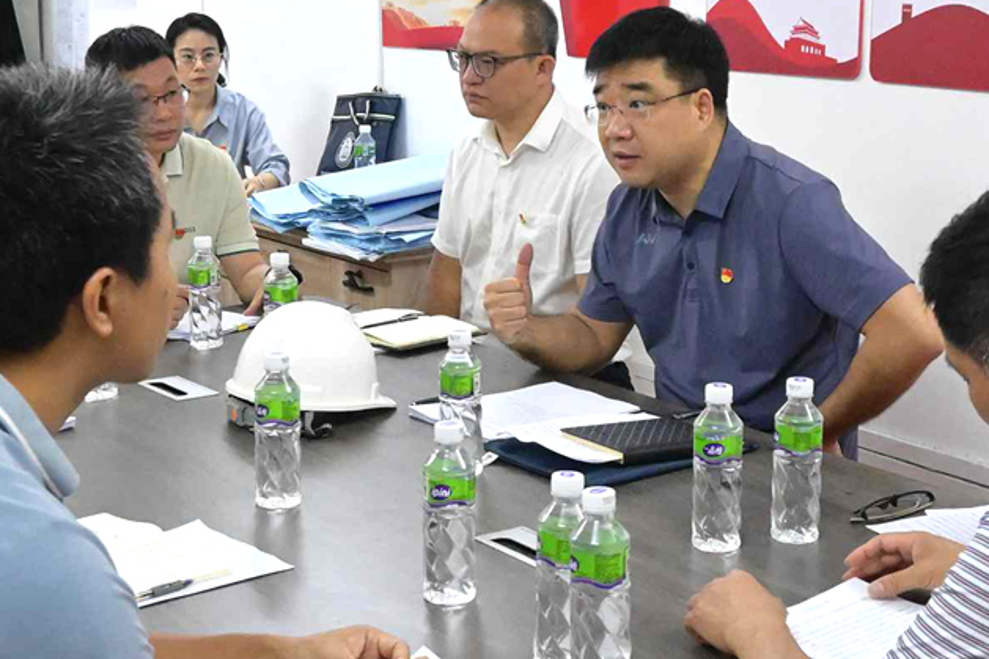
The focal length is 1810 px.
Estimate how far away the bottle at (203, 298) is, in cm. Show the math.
Endpoints: (203, 233), (202, 349)
Actual size: about 20.1 cm
Size in the image = sqrt((203 - 202)^2 + (349 - 233)^2) = 116 px
Depth = focal length * actual size / size in the image = 1810 * 20.1 / 116 = 313.6 cm
